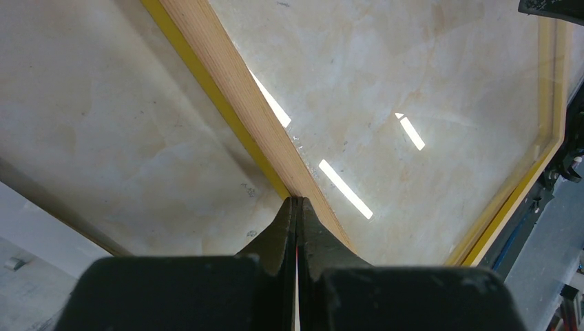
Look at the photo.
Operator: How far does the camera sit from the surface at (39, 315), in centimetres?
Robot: 11.1 centimetres, roughly.
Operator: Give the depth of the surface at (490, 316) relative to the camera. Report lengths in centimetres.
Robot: Its depth is about 2.9 centimetres.
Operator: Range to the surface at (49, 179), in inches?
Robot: It's roughly 4.2 inches from the lens.
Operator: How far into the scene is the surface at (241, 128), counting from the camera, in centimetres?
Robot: About 13.8 centimetres from the camera.
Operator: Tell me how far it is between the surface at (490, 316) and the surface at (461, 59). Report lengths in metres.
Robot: Close to 0.253 metres.
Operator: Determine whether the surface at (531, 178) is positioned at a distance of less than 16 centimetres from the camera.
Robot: no
